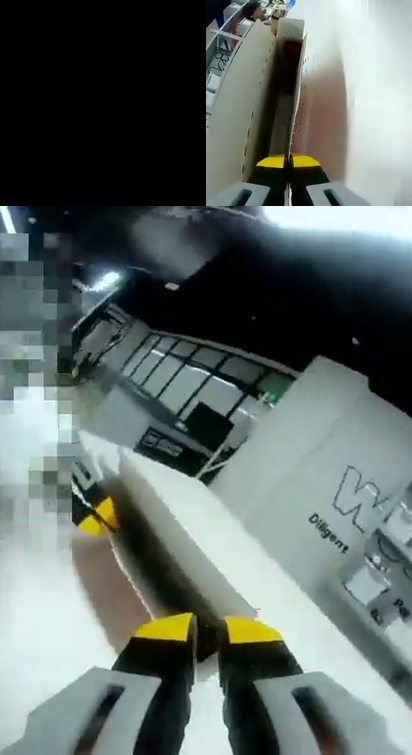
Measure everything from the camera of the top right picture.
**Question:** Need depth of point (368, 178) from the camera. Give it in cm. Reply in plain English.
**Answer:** I'd say 9.1 centimeters.

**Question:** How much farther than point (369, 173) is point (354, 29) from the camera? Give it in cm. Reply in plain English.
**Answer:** My estimate is 7.0 centimeters.

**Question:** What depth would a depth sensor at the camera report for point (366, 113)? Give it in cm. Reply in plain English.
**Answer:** Depth: 12.3 centimeters.

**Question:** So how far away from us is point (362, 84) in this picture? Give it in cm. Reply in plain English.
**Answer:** It's roughly 13.5 centimeters from the lens.

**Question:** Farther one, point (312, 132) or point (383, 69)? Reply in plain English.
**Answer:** Point (312, 132) lies farther out.

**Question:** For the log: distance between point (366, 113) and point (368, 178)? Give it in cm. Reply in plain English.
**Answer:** Just about 7.2 centimeters.

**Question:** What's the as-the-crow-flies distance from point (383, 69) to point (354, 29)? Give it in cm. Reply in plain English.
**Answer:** Looks like 10.0 centimeters.

